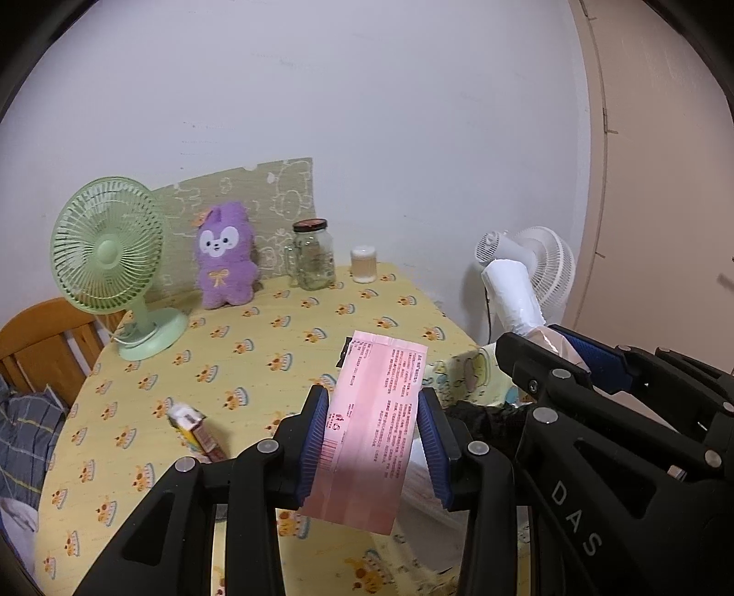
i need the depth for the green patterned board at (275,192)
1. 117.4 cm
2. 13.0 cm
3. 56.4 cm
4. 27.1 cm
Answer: 3
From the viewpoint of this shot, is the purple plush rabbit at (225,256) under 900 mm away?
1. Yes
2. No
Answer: 1
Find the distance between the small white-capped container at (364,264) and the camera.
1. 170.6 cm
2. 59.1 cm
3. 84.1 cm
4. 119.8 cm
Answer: 2
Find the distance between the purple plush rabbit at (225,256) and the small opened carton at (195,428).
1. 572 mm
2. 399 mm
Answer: 2
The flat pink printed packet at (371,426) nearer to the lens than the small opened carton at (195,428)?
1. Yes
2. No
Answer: 1
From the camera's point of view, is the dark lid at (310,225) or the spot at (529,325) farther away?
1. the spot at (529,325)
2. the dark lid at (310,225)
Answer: 2
